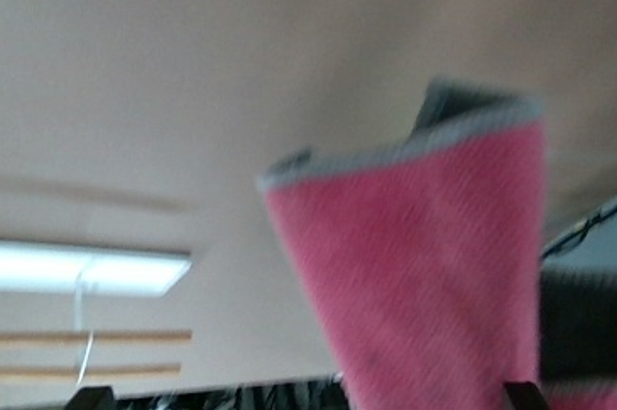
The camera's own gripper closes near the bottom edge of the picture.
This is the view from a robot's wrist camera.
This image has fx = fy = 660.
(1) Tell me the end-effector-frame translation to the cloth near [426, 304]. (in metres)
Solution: 0.030 meters right; 0.020 meters up; 0.006 meters forward
